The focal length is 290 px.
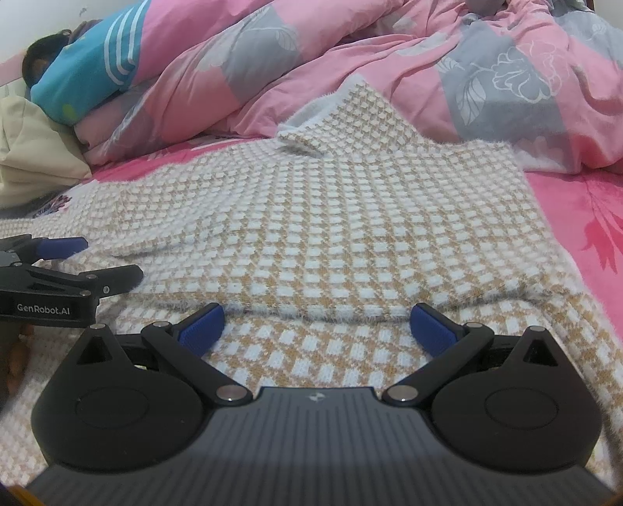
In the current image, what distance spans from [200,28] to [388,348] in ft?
1.791

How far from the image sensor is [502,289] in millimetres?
129

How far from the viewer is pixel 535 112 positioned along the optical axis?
0.232 m

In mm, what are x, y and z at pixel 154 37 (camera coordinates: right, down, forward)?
(-271, -339, 341)

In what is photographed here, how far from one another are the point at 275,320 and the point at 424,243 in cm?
9.7

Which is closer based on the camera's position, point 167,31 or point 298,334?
point 298,334

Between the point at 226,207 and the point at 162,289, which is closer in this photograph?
the point at 162,289

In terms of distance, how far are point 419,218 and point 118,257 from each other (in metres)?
0.231

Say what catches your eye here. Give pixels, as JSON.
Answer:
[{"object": "hot-pink bedsheet", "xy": [584, 217]}]

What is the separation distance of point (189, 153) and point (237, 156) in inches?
5.89

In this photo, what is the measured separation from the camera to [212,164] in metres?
0.314

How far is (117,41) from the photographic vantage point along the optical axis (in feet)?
1.046

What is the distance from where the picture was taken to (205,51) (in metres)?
0.387

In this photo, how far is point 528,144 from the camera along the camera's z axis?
0.250 metres

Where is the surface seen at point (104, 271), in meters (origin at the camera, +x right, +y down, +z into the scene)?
(-0.133, 0.020, 0.147)

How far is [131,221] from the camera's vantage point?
0.236m

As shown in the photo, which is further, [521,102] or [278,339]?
[521,102]

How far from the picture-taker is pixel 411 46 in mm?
399
